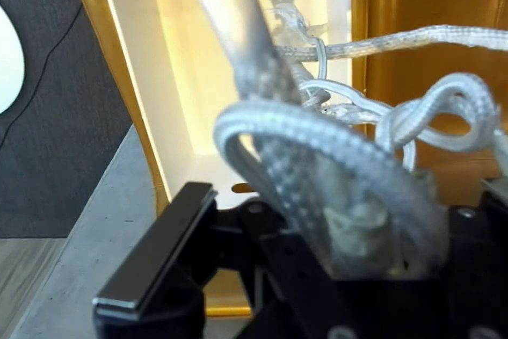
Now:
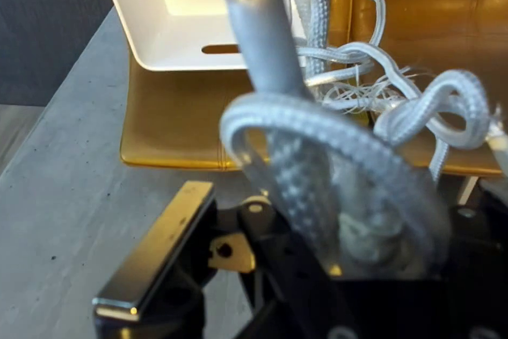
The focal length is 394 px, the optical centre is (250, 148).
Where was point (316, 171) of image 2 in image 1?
moved
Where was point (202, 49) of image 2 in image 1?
[232, 188]
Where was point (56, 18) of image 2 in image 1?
[65, 151]
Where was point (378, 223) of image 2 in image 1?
moved
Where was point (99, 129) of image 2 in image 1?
hidden
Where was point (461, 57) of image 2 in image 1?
[478, 180]
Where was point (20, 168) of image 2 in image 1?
[35, 321]
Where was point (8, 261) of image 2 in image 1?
out of view
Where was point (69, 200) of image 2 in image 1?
out of view
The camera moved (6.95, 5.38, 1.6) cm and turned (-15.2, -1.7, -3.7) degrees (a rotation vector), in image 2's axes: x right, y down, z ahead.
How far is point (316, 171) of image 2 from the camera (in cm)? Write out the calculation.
Same point in image 1: it moved, so can't triangulate
Depth by eye ≈ 11.2 cm
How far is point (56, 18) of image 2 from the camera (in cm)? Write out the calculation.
Same point in image 1: (65, 151)
Lens distortion: small
With the camera's turn undone = (65, 151) rotated by (15.2, 1.7, 3.7) degrees = (76, 33)
Shift in x = 76 − 56 = 20 px
Pixels from centre = 76 − 250 = -174 px
Depth = (focal length × move right − pixels from centre × move ahead) ÷ shift = (394 × 6.95 − (-174) × 1.6) ÷ 20 = (2738.3 − (-278.4)) ÷ 20 = 3016.7 ÷ 20 = 150.8 cm
